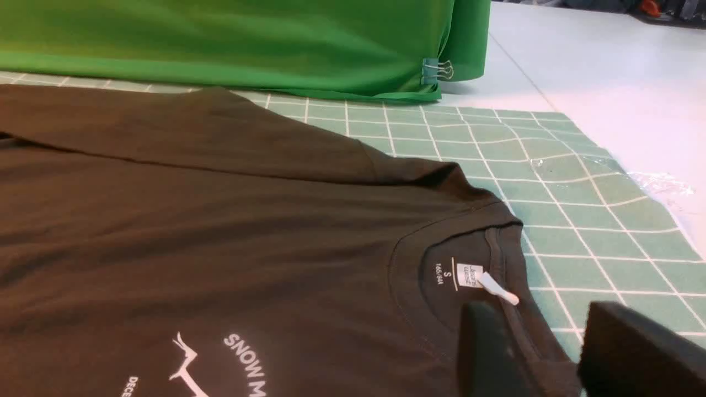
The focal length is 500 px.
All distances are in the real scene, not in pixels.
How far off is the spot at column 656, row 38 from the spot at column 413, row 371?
1026 mm
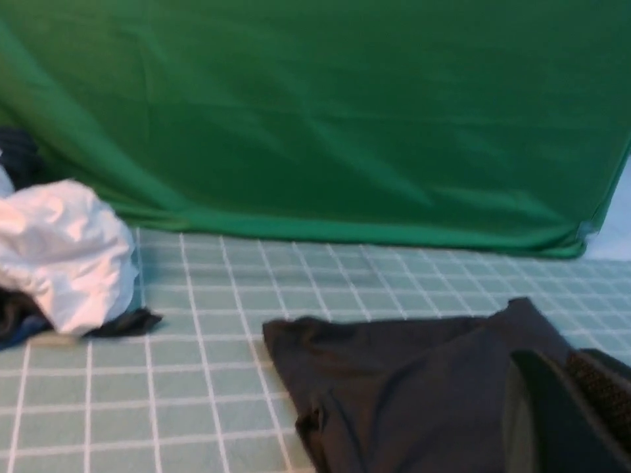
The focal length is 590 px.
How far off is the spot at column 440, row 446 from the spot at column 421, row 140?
431 mm
